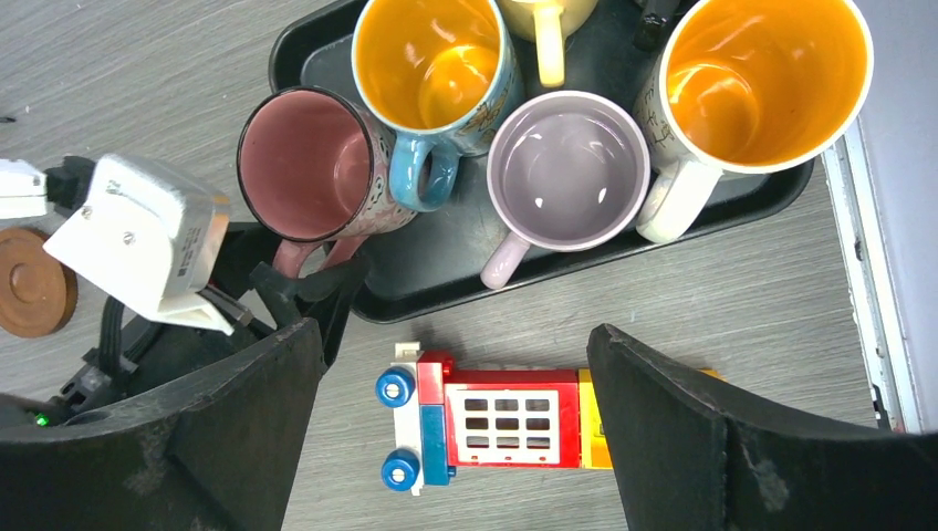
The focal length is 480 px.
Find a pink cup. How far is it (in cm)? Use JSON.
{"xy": [314, 146], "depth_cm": 32.5}
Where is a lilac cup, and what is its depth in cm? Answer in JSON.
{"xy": [567, 155], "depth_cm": 35.5}
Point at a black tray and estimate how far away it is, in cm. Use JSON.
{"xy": [428, 257], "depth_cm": 38.4}
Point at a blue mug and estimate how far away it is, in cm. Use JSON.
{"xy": [435, 61], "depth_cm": 35.4}
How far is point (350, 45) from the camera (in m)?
0.376
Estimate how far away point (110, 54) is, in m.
0.425
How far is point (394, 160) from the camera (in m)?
0.273
